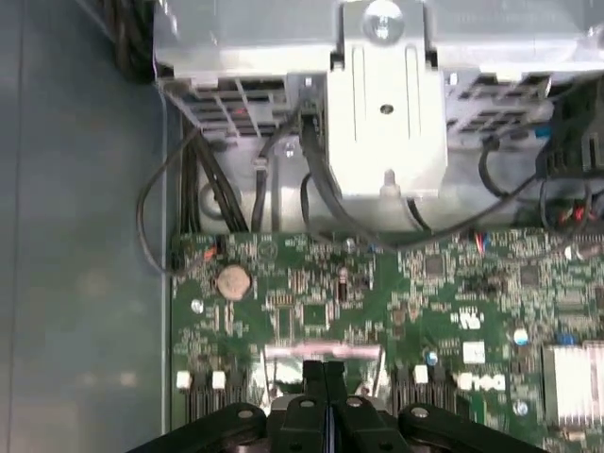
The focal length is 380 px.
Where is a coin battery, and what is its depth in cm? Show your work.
Position in the image: (231, 281)
Opposite edges: (221, 270), (245, 294)
Size in pixels = sqrt((245 - 221)^2 + (294 - 270)^2) = 34 px
True size: about 2.0 cm
Distance from the camera = focal length * true size / size in pixels = 380 * 2.0 / 34 = 22.4 cm
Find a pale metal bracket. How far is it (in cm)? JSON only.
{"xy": [388, 113], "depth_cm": 15.2}
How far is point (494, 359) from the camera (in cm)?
22.5
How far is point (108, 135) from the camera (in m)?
0.165
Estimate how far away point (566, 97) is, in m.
0.177
